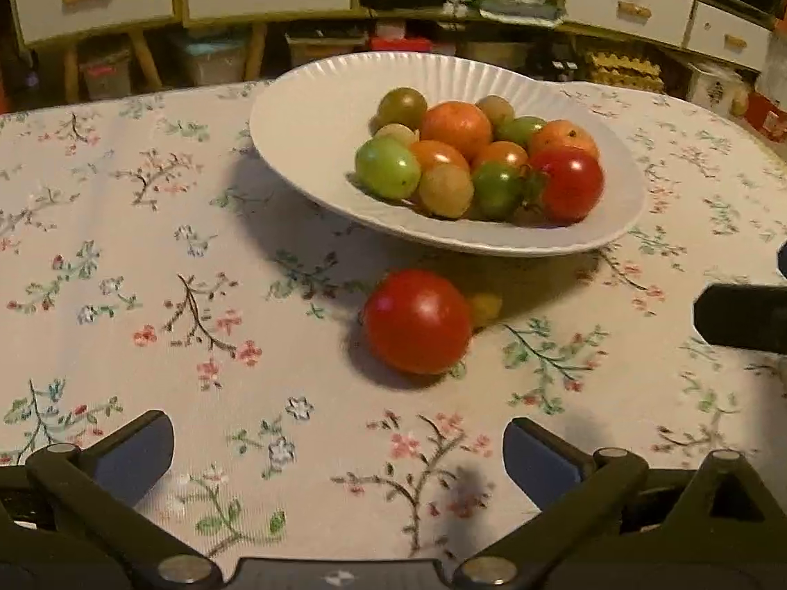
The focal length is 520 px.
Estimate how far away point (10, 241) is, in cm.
23.4
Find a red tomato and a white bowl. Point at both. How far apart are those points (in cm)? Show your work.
Red tomato: pixel (413, 318), depth ≈ 17.5 cm
White bowl: pixel (309, 124), depth ≈ 26.8 cm
Offset in the image plane ≈ 10.9 cm
Depth offset = 26.8 − 17.5 = 9.3 cm
Total distance = √(offset in the image plane² + depth offset²) = √(10.9² + 9.3²) = 14.3 cm
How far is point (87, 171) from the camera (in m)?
0.280
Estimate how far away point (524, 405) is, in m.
0.182
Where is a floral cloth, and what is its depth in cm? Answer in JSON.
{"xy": [55, 274], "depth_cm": 22.1}
